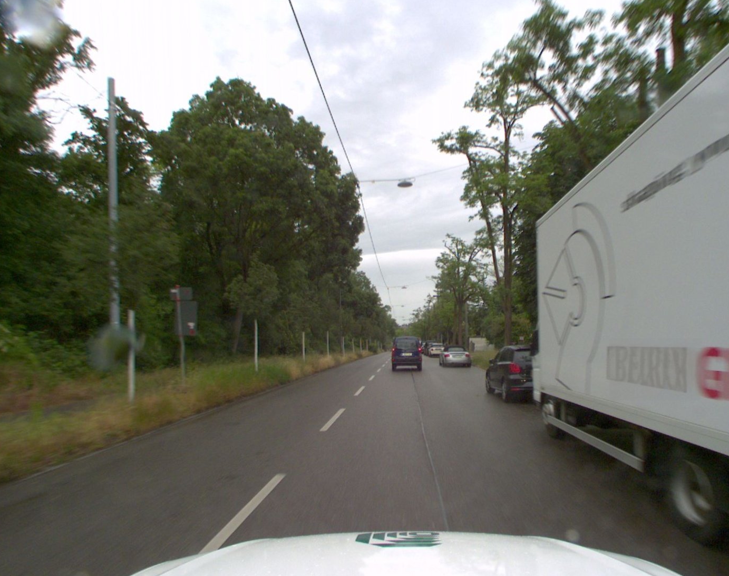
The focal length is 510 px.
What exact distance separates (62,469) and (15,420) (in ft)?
5.77

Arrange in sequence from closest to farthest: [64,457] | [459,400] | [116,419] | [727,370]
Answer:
[727,370]
[64,457]
[116,419]
[459,400]

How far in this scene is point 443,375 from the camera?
71.5ft

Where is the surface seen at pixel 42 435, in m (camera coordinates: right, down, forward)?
(-4.77, 2.19, 7.70)

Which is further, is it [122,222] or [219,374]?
[219,374]

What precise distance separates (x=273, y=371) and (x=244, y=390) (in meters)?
4.63

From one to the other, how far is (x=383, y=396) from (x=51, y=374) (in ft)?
32.9

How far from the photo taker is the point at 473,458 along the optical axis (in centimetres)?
641

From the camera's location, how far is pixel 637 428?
14.7ft

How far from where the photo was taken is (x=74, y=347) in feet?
62.8

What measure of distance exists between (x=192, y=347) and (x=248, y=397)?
1735 centimetres

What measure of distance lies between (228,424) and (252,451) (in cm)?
304

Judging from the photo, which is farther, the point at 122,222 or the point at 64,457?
the point at 122,222

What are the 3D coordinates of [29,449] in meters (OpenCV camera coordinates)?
(-4.81, 2.32, 7.46)

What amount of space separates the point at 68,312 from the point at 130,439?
40.8ft

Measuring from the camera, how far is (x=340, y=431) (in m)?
8.61

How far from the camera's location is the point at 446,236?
5239 centimetres

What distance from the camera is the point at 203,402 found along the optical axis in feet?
41.1

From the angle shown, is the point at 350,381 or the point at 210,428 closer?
the point at 210,428

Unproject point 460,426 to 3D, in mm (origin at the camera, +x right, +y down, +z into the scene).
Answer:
(1747, 2453, 8900)

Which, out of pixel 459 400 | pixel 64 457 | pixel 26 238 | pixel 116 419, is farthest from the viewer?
pixel 26 238

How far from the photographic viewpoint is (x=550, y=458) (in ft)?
20.6

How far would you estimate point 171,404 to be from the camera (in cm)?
1106
